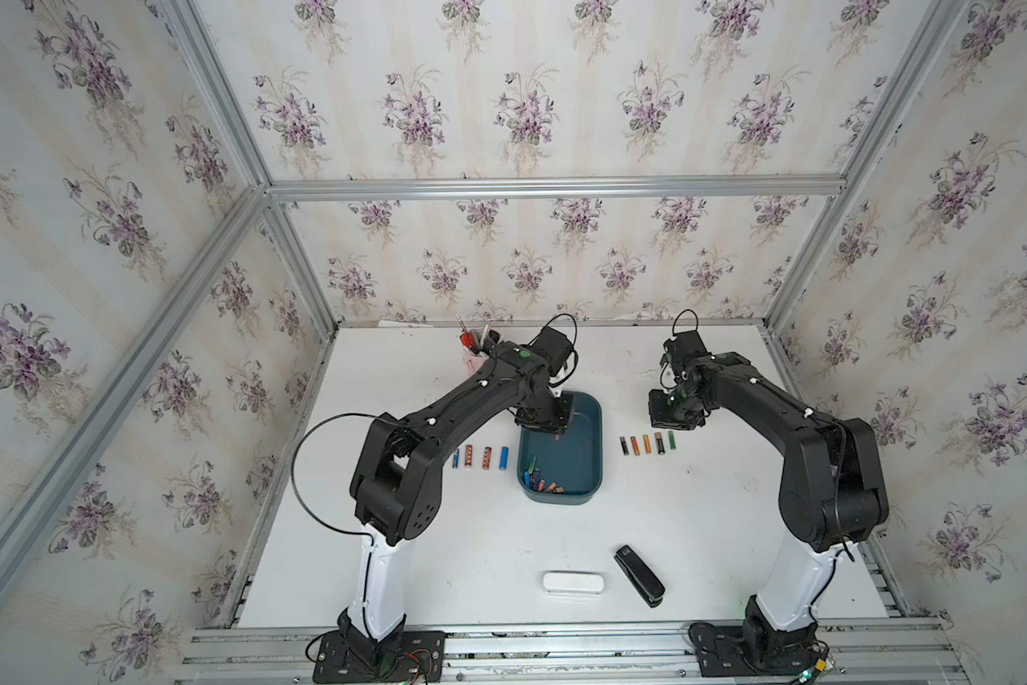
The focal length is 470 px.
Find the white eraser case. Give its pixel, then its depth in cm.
(550, 581), 79.8 cm
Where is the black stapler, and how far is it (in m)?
(647, 585), 0.786 m
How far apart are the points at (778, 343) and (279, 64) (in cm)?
127.1
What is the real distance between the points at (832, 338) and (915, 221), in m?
0.296
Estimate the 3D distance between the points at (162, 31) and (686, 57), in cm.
84.7
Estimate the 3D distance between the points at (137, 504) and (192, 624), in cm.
25.3
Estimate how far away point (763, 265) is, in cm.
115.0
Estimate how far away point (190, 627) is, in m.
0.773
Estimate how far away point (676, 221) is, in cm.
107.0
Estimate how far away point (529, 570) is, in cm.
83.8
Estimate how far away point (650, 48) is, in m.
0.810
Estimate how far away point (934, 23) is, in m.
0.748
